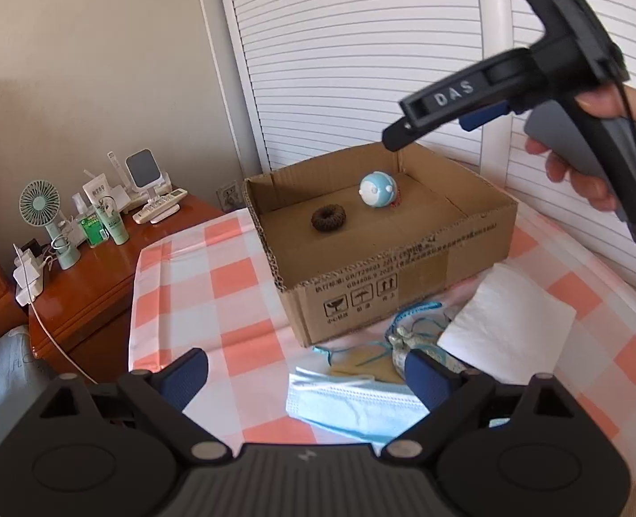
- Depth of the surface at (x=521, y=374) from the viewer?
- approx. 206 mm
- From this vantage point, how far off is the surface at (x=332, y=294)?
- approx. 268 mm
- Taking the surface at (x=205, y=410) as the reference, how far behind it is the surface at (x=28, y=179) in depth?
- approx. 339 mm
- what is distance of the surface at (x=102, y=102) to the camera
- approx. 684 mm
